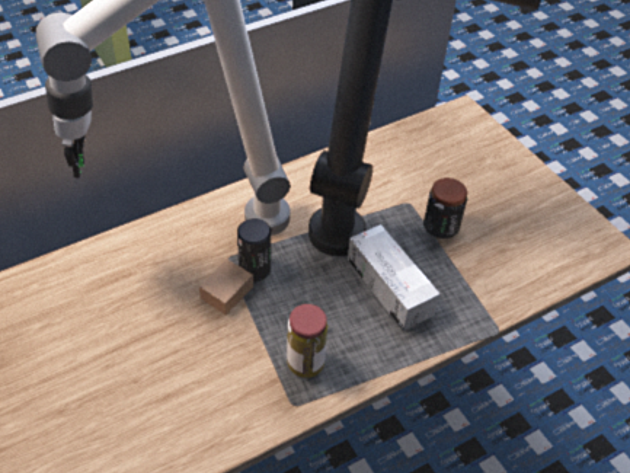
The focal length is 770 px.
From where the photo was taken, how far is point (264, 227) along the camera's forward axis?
4.843ft

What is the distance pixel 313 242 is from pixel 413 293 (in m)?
0.250

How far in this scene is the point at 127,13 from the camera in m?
1.121

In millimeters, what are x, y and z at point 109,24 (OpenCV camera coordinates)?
(-308, -319, 1122)

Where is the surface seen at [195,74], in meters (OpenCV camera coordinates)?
(-0.251, -0.341, 1.593)

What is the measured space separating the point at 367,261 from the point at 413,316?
5.35 inches

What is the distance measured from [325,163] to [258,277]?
0.863 feet

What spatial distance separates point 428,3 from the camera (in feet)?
5.949

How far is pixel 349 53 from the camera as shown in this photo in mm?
1314

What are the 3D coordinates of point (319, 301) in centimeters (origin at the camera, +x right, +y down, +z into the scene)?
(0.7, 12.5, 152.1)

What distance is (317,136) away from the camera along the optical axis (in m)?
1.941

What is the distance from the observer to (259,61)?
65.43 inches

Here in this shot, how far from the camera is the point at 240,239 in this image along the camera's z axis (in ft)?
4.789

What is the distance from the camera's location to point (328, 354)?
1.447 m

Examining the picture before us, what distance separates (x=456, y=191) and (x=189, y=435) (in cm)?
69.7

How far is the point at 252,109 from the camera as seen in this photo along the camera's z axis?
1.365 m

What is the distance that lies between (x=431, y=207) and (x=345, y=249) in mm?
194
